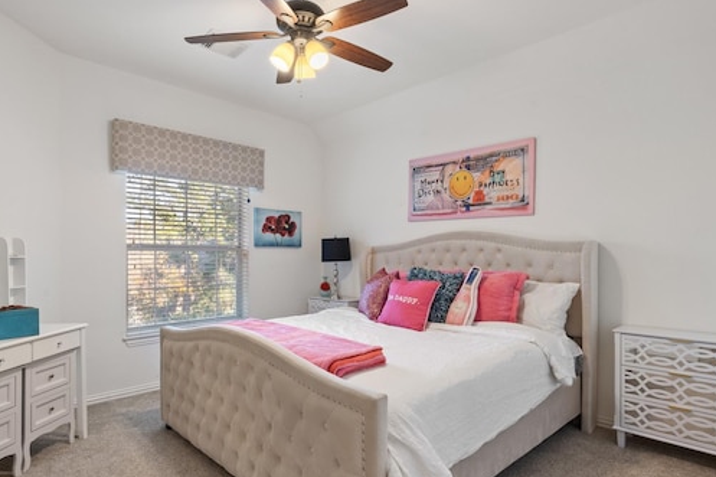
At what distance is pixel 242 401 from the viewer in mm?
1997

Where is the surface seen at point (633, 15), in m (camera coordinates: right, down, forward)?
(1.71, -1.39, 2.72)

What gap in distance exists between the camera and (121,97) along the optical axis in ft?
11.4

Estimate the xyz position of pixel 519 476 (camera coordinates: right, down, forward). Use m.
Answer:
(0.88, 1.31, 2.24)

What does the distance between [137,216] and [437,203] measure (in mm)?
2720

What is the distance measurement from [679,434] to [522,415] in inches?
40.9

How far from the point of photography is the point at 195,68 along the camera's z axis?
11.2ft

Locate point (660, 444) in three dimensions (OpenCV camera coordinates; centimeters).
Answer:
(192, 131, 263)

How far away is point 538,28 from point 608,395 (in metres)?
2.57

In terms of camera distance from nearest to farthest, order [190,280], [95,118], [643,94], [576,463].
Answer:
[576,463], [643,94], [95,118], [190,280]

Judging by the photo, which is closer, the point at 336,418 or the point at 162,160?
the point at 336,418

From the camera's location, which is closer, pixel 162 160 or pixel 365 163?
pixel 162 160

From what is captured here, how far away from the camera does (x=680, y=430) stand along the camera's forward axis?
239cm

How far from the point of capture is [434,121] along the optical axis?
3965 mm

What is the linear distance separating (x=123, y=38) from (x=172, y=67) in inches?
18.6

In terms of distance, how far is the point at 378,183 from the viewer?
4.46 metres

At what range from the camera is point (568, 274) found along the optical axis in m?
3.01

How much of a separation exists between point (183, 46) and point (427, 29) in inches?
69.8

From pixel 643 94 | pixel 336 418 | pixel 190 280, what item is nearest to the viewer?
pixel 336 418

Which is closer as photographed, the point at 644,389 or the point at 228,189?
the point at 644,389

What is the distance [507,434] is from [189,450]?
73.9 inches

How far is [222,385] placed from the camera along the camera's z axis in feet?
7.11

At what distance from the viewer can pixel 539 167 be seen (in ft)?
10.8
